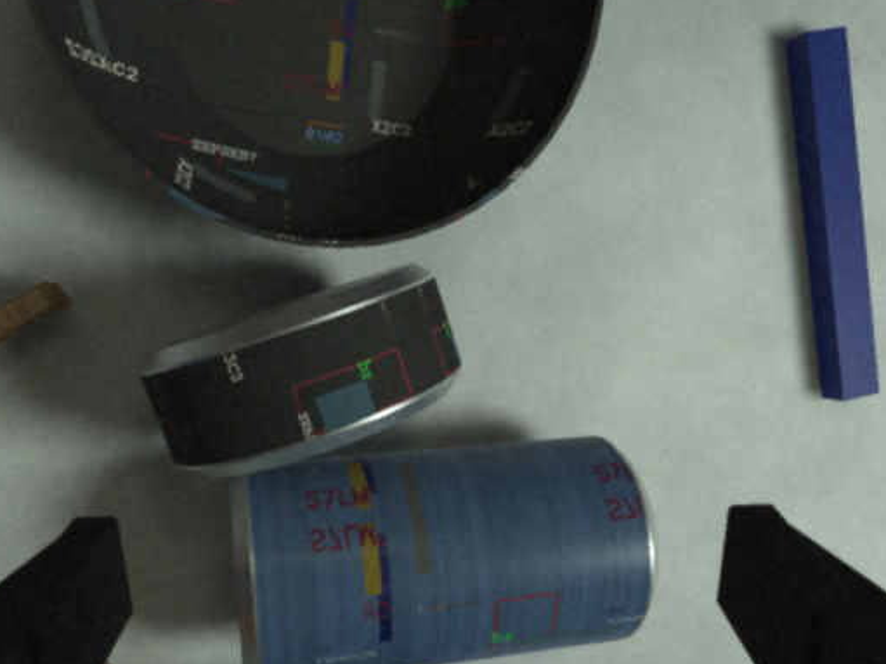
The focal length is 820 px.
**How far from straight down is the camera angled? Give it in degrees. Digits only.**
15

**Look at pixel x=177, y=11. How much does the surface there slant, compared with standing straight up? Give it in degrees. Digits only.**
90

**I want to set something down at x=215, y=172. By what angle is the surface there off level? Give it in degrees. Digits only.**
49

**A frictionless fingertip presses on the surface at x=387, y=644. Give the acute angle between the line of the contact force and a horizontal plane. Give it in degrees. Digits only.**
65

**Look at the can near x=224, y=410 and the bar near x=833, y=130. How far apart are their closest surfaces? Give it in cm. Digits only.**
15.6

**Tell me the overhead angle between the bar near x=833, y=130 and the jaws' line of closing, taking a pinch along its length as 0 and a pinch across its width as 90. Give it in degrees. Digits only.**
81

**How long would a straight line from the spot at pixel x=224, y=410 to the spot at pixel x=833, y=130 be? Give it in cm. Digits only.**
24.1

